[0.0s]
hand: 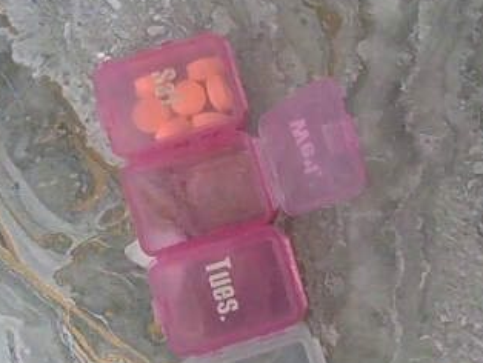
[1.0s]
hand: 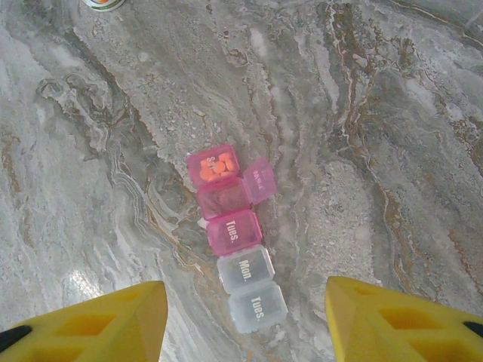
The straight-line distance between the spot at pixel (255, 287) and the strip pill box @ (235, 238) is 4.0cm.
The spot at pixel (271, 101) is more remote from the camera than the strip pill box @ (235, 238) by 4.4cm.
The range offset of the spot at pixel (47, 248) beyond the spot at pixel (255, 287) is 4.1cm.
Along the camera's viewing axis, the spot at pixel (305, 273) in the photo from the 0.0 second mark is 18.5cm out.
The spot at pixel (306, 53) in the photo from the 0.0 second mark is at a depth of 19.0cm.
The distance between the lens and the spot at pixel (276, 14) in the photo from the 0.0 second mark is 19.1cm.
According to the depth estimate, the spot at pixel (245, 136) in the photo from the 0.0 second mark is 17.3cm from the camera.
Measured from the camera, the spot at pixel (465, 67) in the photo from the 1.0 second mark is 26.4cm away.
